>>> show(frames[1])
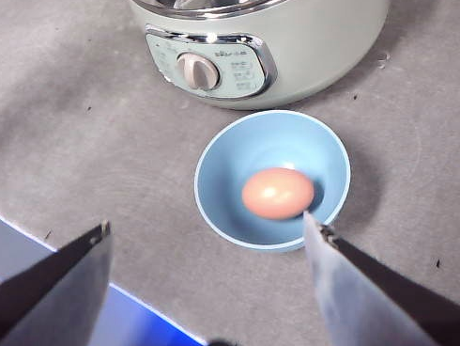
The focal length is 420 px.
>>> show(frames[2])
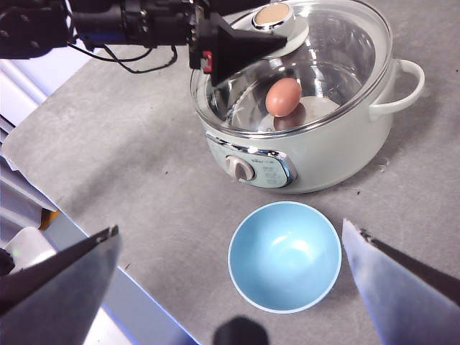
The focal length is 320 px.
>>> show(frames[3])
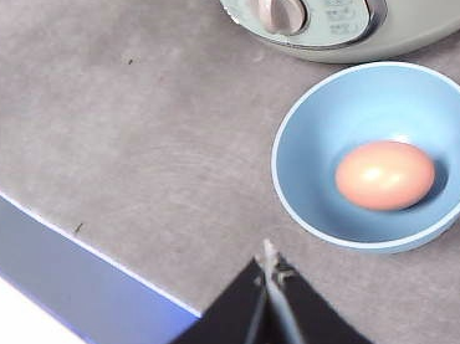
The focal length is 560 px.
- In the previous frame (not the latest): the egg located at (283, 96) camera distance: 16.8 inches
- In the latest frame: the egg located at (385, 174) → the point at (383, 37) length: 3.8 inches
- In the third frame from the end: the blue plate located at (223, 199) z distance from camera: 14.2 inches
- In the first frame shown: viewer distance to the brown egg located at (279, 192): 13.3 inches
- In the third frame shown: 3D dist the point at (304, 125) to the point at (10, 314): 10.0 inches
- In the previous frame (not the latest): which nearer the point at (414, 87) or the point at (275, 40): The point at (275, 40)
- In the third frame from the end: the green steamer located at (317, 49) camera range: 13.7 inches
